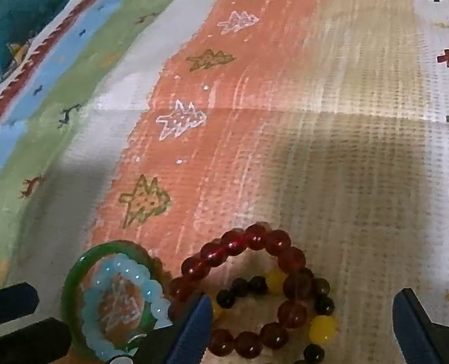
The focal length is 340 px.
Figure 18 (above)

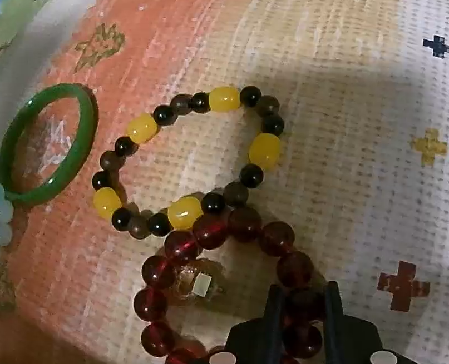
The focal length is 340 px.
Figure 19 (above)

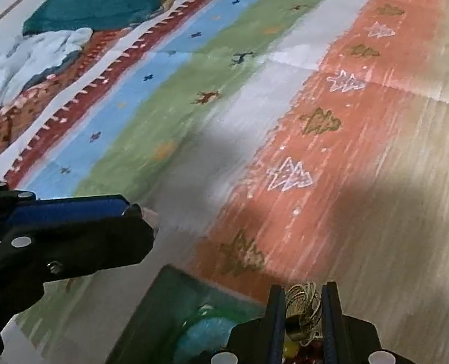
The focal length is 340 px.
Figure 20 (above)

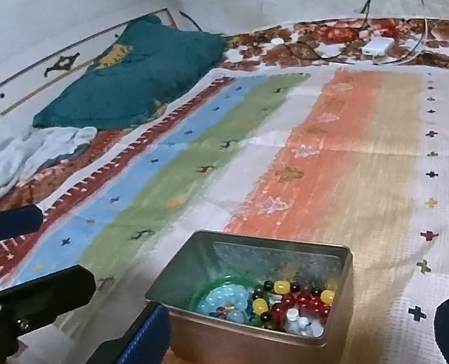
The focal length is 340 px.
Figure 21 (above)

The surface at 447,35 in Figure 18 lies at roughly twenty-two centimetres from the camera.
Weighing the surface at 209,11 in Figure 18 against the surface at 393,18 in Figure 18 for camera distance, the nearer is the surface at 393,18 in Figure 18.
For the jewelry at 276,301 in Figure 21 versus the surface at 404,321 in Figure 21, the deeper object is the jewelry at 276,301 in Figure 21.
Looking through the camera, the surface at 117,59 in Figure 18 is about thirty-five centimetres away.
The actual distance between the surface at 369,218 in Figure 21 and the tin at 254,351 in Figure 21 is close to twenty-two centimetres.
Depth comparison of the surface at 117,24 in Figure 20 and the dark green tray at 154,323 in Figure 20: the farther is the surface at 117,24 in Figure 20.
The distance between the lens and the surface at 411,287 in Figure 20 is twenty centimetres.
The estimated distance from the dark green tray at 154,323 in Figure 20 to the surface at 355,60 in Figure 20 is thirty-five centimetres.
